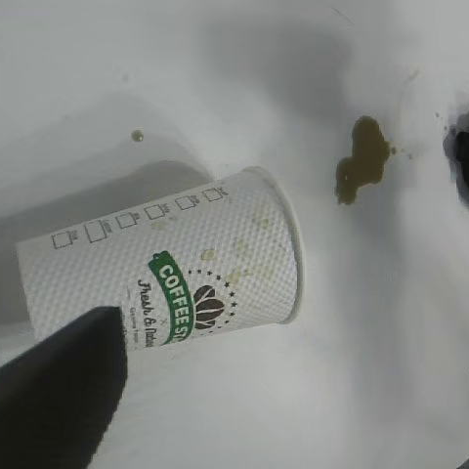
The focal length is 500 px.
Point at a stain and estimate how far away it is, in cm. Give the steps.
Position in the image: (360, 170)
Endpoints: (346, 203), (378, 126)
Size in the image = sqrt((378 - 346)^2 + (203 - 126)^2) = 83 px
Real size ≈ 6.6 cm
Distance = focal length * real size / size in the image = 500 * 6.6 / 83 = 39.8 cm
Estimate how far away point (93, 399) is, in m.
0.106
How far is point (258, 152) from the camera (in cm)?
32.9
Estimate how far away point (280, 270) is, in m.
0.239
